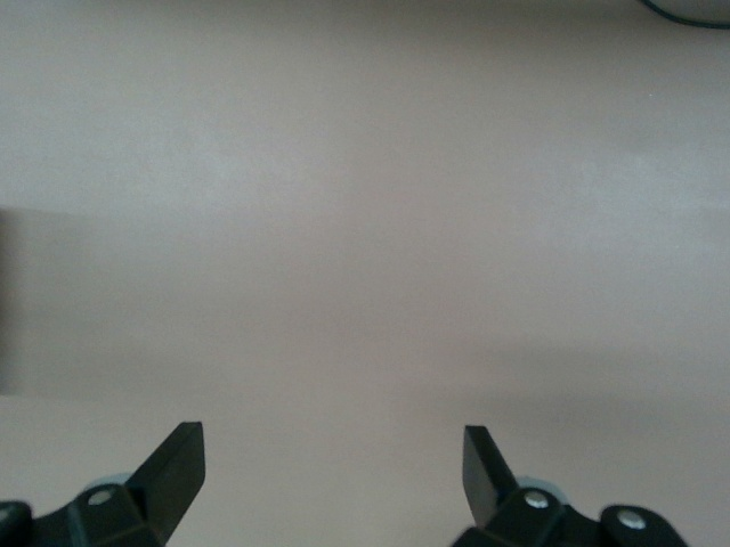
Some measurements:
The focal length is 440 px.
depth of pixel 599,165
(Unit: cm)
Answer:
~55.3 cm.
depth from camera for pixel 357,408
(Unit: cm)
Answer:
~58.6 cm.
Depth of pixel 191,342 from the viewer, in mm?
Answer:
~585 mm.
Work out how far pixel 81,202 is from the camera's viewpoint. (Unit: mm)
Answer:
~574 mm.
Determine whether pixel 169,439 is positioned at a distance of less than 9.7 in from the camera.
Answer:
Yes.
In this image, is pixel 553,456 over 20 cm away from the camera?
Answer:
Yes.
